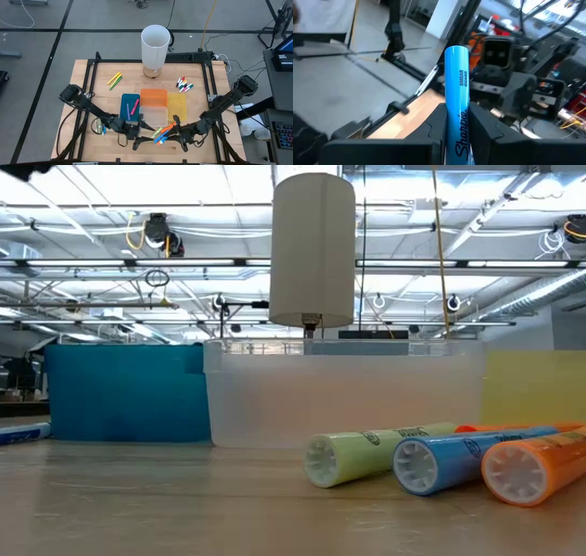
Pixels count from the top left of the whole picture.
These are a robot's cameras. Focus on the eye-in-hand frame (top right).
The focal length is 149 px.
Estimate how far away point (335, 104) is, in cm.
137.2
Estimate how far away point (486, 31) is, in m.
2.557
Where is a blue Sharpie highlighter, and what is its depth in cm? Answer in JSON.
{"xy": [458, 78], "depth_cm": 9.8}
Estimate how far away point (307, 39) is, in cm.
181.7
